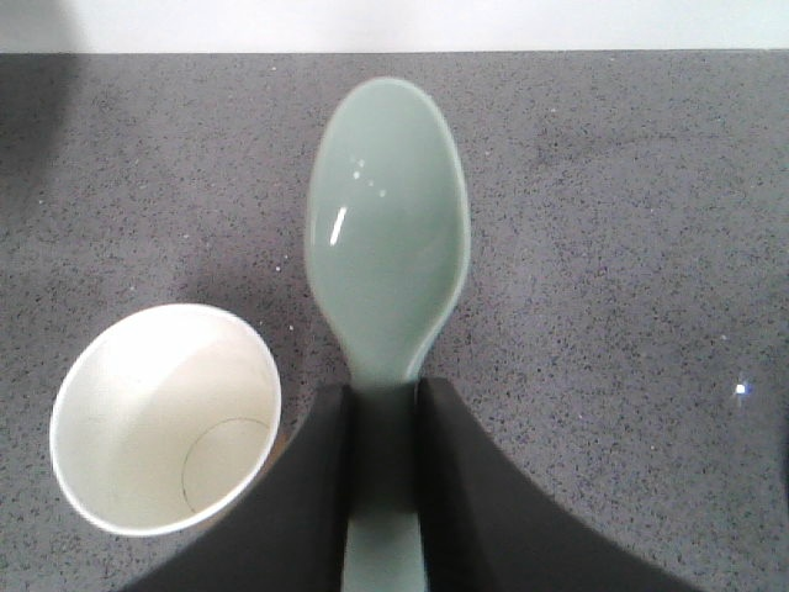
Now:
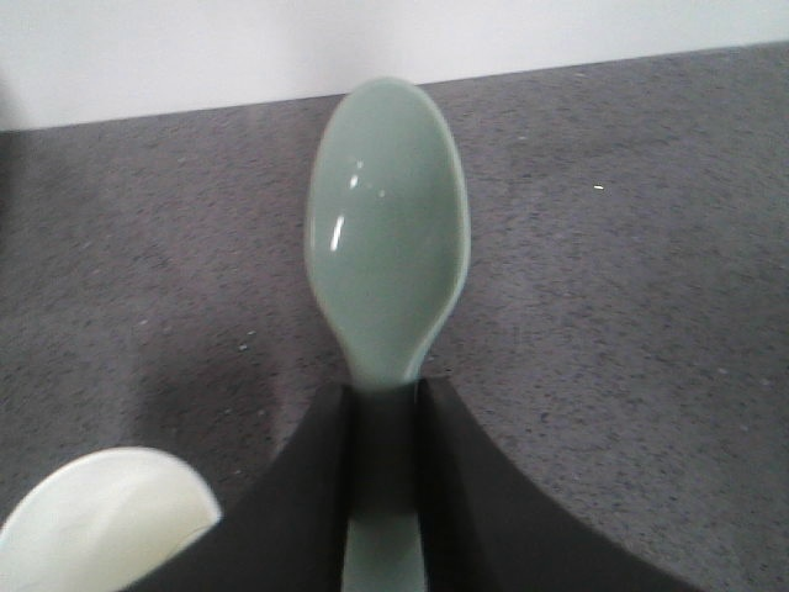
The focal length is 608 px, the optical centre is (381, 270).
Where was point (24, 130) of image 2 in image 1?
[83, 52]
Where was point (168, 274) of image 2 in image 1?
[211, 196]
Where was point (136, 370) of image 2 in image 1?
[175, 279]
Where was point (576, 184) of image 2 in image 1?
[600, 156]
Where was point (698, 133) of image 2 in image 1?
[718, 123]
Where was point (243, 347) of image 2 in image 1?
[278, 268]
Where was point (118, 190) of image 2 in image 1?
[170, 116]
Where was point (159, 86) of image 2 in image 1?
[216, 26]
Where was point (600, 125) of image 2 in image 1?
[628, 106]
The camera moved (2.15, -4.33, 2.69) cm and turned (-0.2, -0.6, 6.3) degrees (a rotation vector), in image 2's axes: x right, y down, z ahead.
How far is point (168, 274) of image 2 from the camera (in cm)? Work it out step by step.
Same point in image 1: (211, 196)
Lens distortion: small
Without the rotation = (211, 196) rotated by (0.2, 0.6, -6.3) degrees = (211, 213)
Disparity in y = 213 − 274 = -61 px
Pixels from centre = 213 − 270 = -57 px
Depth = (focal length × move down − pixels from centre × move ahead) / disparity = (608 × (-4.33) − (-57) × 2.69) / (-61) = (-2632.64 − (-153.33)) / (-61) = -2479.31 / (-61) = 40.6 cm
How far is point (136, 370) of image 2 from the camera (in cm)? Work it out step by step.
Same point in image 1: (175, 279)
Lens distortion: small
Without the rotation = (175, 279) rotated by (0.2, 0.6, -6.3) degrees = (184, 299)
Disparity in y = 299 − 370 = -71 px
Pixels from centre = 299 − 270 = 29 px
Depth = (focal length × move down − pixels from centre × move ahead) / disparity = (608 × (-4.33) − 29 × 2.69) / (-71) = (-2632.64 − 78.01) / (-71) = -2710.65 / (-71) = 38.2 cm
